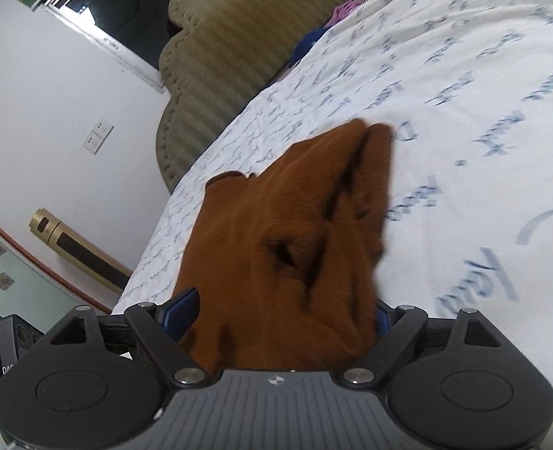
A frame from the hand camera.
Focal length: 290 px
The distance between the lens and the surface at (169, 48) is 118.1 cm.
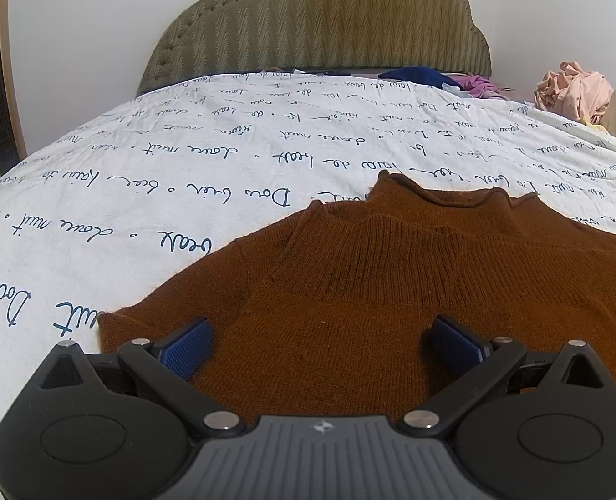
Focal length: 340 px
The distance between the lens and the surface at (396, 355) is 13.7 cm.
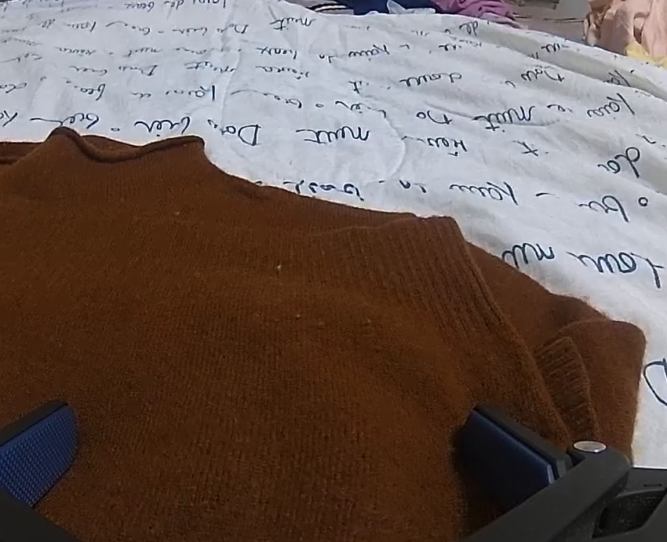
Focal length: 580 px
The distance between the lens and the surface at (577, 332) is 18.1 cm.
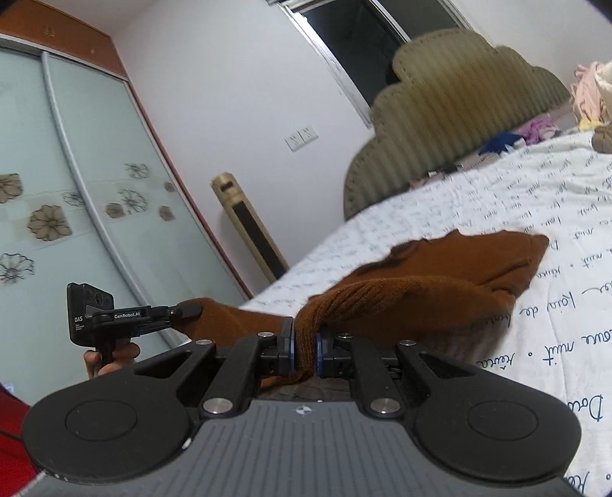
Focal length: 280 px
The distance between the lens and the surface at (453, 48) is 125.9 cm.
